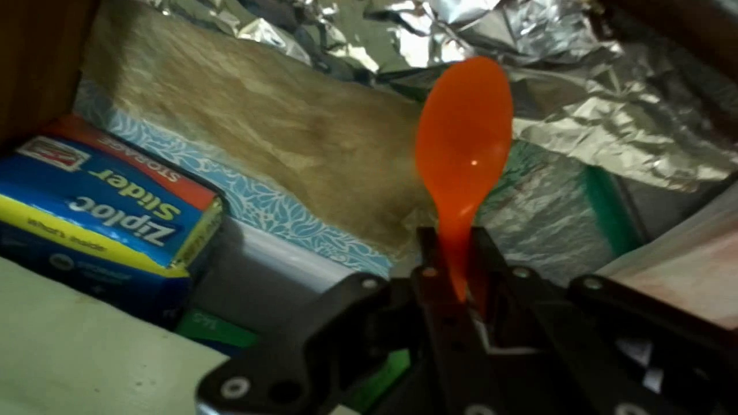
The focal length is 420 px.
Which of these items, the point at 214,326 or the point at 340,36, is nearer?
the point at 340,36

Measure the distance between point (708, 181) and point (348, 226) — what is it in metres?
0.189

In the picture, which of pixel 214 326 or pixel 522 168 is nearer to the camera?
pixel 522 168

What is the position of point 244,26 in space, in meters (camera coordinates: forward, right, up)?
(0.188, -0.057, 0.081)

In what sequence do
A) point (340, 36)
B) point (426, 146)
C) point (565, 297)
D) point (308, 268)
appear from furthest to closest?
point (308, 268), point (340, 36), point (426, 146), point (565, 297)

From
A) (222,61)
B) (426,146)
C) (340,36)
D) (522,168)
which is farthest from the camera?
(522,168)

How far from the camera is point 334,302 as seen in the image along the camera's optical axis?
0.111 meters

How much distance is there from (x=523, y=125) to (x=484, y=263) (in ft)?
0.306

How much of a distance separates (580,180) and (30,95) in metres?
0.274

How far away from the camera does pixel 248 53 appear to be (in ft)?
0.669

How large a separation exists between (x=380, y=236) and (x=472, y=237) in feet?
0.348

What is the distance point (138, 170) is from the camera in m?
0.225

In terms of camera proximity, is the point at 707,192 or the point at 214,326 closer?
the point at 707,192

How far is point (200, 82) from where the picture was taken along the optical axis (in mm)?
215

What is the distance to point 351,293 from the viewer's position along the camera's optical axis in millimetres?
114

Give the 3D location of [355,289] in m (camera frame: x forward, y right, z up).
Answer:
(0.116, -0.005, -0.022)

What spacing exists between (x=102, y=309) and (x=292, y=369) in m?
0.130

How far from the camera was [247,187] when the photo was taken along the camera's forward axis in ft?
0.816

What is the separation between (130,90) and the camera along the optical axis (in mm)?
222

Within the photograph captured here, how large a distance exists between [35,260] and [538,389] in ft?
0.725

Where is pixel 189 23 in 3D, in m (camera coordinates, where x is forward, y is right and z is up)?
(0.200, -0.086, 0.088)

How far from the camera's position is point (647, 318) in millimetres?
105

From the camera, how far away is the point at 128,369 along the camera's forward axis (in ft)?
0.522
